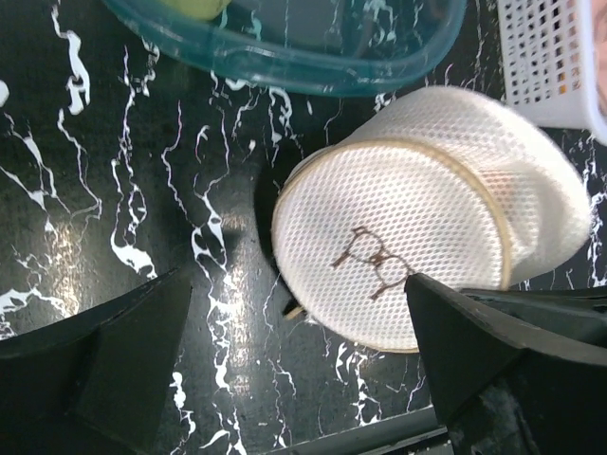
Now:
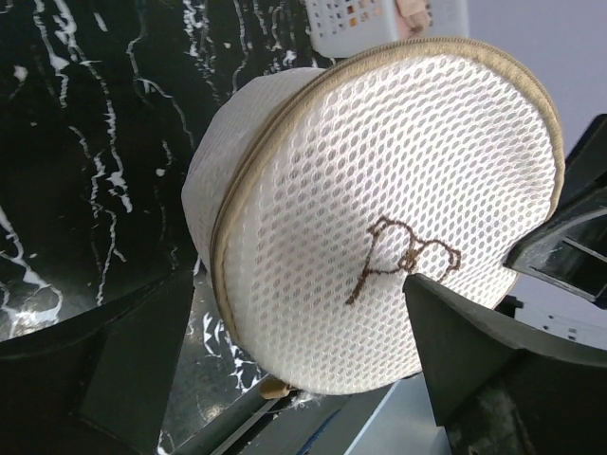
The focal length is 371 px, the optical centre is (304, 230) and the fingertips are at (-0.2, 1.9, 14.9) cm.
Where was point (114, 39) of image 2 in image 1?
[316, 119]
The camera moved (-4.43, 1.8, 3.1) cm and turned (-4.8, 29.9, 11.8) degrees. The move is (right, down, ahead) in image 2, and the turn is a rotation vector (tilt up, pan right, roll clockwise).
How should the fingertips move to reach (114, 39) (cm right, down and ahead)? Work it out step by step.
In image 1: (316, 119)
Lens distortion: small
Without the rotation = (316, 119) rotated by (4.8, -29.9, -11.8) degrees = (71, 86)
Disparity in y = 86 - 39 = 47 px
Pixels from centre = 86 - 230 = -144 px
Depth = (focal length * move down - pixels from centre * move ahead) / disparity = (371 * 1.8 - (-144) * 3.1) / 47 = (667.8 - (-446.4)) / 47 = 1114.2 / 47 = 23.7 cm
Right of the camera ~ -12.4 cm
Down from the camera ~ -12.5 cm
Offset = (right, down, depth) - fingertips = (-12.4, -12.5, 23.7) - (-0.2, 1.9, 14.9) = (-12.2, -14.4, 8.8) cm
Would closing now pinch that exact spot? no
